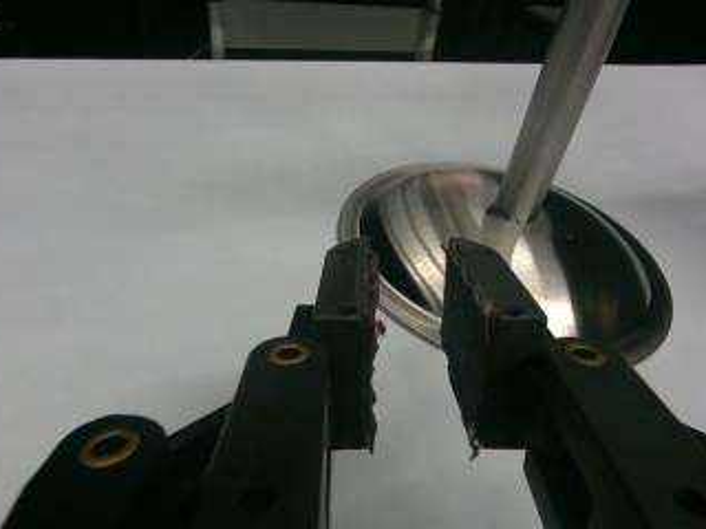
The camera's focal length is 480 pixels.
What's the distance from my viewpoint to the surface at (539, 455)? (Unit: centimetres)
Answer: Maybe 7.2 cm.
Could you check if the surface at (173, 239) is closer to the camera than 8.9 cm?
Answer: No.
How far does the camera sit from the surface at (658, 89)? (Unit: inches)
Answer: Looks like 17.7 in.
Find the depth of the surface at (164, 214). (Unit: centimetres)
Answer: 20.8 cm from the camera.
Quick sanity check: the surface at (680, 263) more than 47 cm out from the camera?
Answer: No.
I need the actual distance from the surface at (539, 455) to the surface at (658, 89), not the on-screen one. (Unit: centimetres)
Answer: ~50.3 cm
